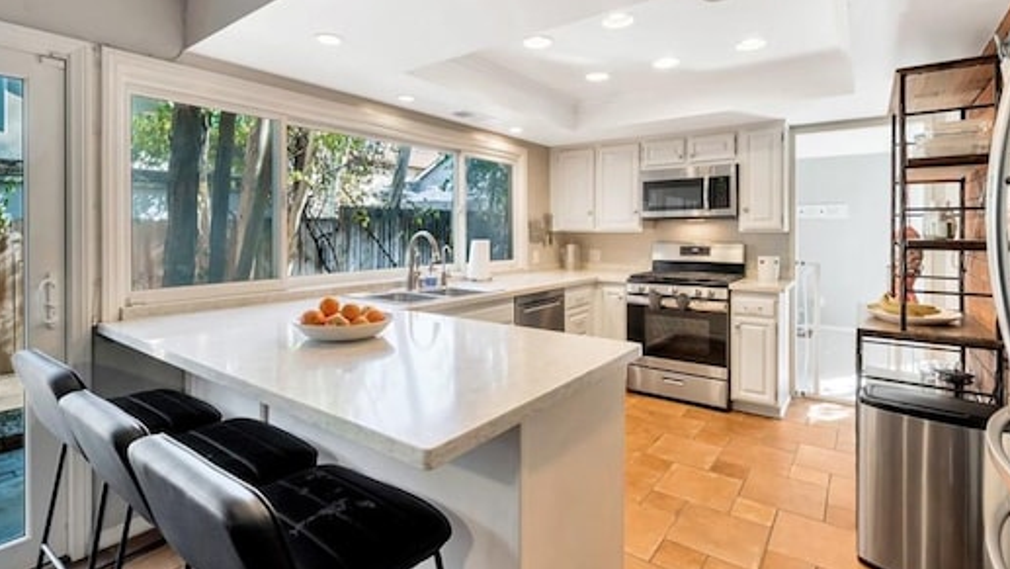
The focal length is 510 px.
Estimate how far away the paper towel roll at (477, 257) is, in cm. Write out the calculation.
Opposite edges: (480, 238), (478, 280)
True span: about 33.0 cm
Apparent span = sqrt((480 - 478)^2 + (280 - 238)^2) = 42 px
Depth = focal length * true span / apparent span = 510 * 33.0 / 42 = 400.7 cm
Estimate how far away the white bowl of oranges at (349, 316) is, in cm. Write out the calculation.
Opposite edges: (297, 319), (391, 319)
True span: about 33.8 cm
Apparent span = 391 - 297 = 94 px
Depth = focal length * true span / apparent span = 510 * 33.8 / 94 = 183.4 cm
